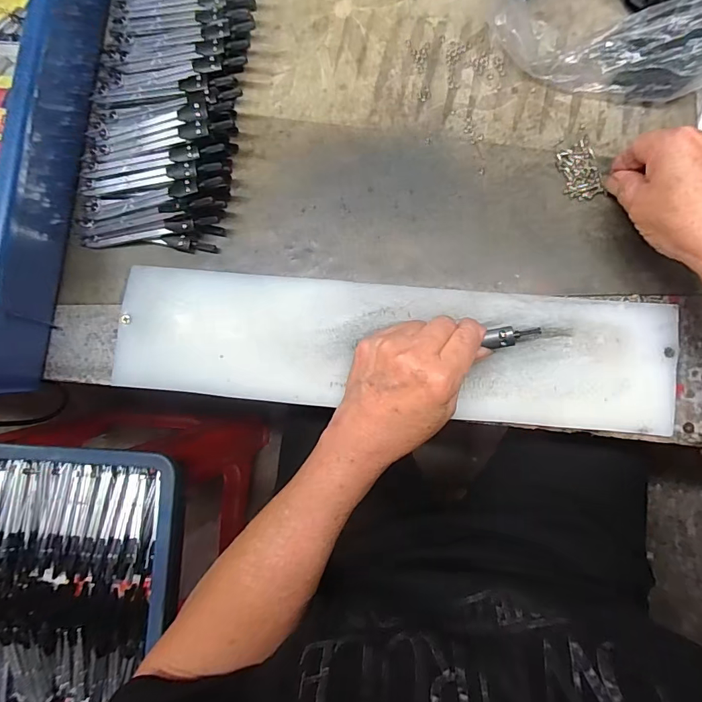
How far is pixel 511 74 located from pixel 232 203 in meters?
0.241

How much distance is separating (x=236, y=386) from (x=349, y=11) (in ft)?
1.029

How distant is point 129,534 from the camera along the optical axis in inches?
17.70

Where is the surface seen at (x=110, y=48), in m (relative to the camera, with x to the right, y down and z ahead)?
(-0.191, -0.240, 0.350)

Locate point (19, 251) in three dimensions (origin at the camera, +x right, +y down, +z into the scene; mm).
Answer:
(-226, -68, 302)

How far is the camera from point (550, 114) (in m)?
0.343

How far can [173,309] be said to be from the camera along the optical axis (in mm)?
332

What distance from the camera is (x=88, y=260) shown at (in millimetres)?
345

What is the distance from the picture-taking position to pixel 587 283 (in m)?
0.324

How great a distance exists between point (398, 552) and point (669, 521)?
825 mm

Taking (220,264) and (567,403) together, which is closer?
(567,403)

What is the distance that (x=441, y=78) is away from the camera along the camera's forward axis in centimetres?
34.9

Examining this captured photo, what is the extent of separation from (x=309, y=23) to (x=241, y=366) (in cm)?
28.3

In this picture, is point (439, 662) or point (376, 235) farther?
point (376, 235)

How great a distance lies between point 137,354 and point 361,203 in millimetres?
205

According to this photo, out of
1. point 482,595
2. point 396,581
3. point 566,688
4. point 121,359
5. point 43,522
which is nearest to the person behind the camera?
point 566,688

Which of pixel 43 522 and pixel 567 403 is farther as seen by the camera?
pixel 43 522

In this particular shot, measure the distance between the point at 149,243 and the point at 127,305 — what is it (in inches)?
2.02

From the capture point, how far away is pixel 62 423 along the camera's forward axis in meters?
0.890

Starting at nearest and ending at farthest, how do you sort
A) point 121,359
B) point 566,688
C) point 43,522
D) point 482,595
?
point 566,688 → point 482,595 → point 121,359 → point 43,522

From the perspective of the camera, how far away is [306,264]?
1.117 ft

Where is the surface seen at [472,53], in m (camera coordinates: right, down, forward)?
(0.096, -0.235, 0.349)

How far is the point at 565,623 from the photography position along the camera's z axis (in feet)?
0.748
